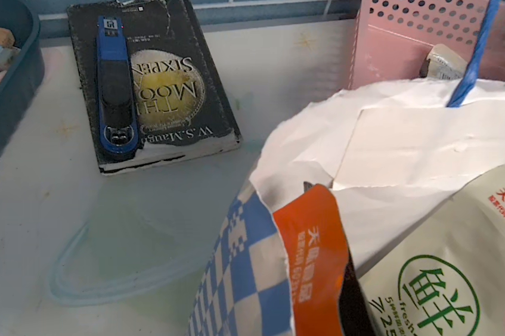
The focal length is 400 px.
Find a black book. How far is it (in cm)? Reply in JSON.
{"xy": [188, 127], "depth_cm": 42.2}
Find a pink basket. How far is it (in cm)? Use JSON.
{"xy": [418, 13], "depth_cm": 55.5}
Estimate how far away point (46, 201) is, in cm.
37.9
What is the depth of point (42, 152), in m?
0.401
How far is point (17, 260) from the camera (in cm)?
35.2
